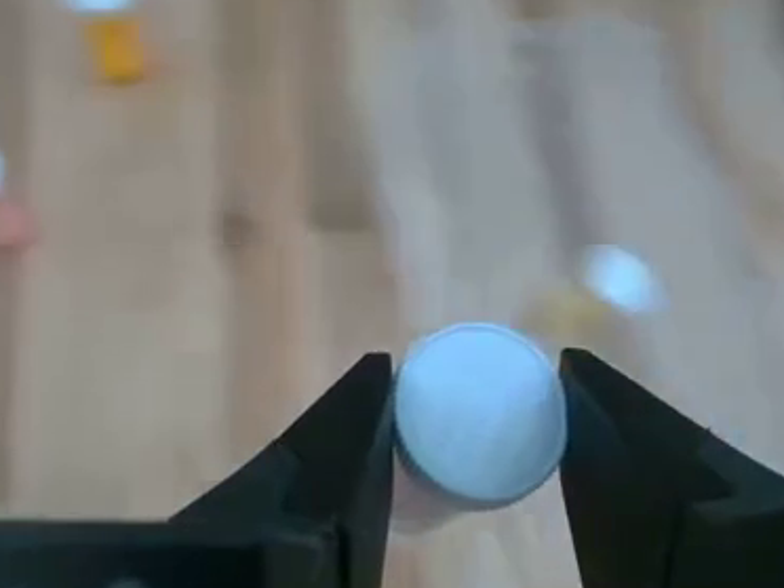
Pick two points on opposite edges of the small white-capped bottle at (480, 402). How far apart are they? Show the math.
Physical span ≈ 2.6 cm
Edge pixels: (478, 510), (482, 324)
Span in pixels = sqrt((482 - 478)^2 + (510 - 324)^2) = 186 px
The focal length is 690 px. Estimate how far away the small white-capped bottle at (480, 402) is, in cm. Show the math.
Depth = focal length * physical span / span in pixels = 690 * 2.6 / 186 = 9.6 cm
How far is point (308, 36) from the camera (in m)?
0.38
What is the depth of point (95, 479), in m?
0.28
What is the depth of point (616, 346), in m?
0.36
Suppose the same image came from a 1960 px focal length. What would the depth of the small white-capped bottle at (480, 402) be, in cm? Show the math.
Depth = focal length * physical span / span in pixels = 1960 * 2.6 / 186 = 27.4 cm
